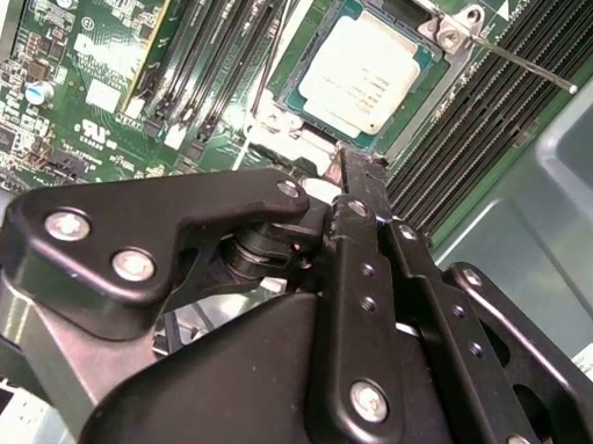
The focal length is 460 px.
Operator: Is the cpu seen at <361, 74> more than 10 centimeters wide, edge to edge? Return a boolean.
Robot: false
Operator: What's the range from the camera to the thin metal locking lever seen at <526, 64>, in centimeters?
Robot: 19.9
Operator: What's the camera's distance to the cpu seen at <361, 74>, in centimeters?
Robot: 19.8
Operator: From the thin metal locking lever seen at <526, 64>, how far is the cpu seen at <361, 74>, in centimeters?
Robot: 7.2
